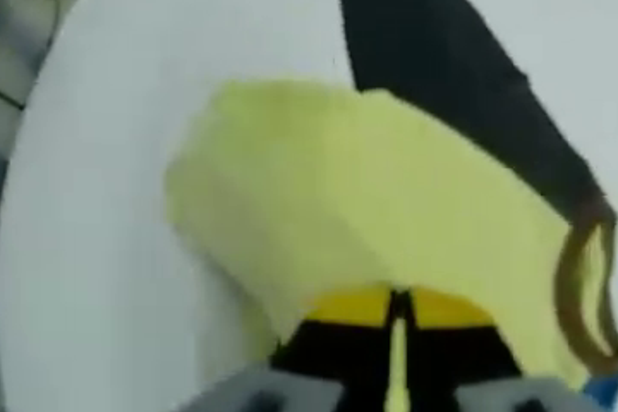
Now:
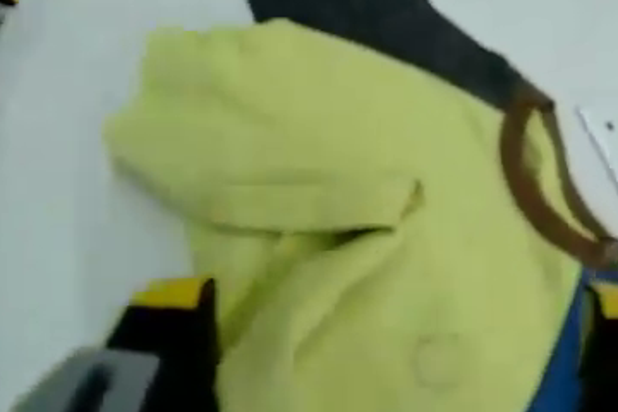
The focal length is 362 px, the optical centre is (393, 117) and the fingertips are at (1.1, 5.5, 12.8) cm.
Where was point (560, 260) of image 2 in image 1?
[576, 367]
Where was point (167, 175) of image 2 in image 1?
[224, 257]
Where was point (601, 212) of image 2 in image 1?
out of view
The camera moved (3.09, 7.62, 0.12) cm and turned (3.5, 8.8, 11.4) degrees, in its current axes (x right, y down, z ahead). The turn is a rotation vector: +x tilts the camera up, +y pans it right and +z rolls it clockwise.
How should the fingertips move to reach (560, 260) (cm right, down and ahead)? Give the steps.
Match in image 1: (576, 367)
Lens distortion: too large to triangulate
Estimated depth: about 19.9 cm
Right of the camera: about 10.6 cm
Down from the camera: about 9.0 cm
From the fingertips = (right, down, depth) - fingertips = (10.6, 9.0, 19.9) - (1.1, 5.5, 12.8) = (9.5, 3.5, 7.1) cm
Would the fingertips close on that exact spot? no
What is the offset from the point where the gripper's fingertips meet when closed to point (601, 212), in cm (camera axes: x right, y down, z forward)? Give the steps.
Match in image 1: out of view, so can't triangulate
Estimated depth: about 23.0 cm
Right of the camera: about 15.4 cm
Down from the camera: about 7.0 cm
From the fingertips = (right, down, depth) - fingertips = (15.4, 7.0, 23.0) - (1.1, 5.5, 12.8) = (14.3, 1.5, 10.2) cm
Would the fingertips close on that exact spot? no
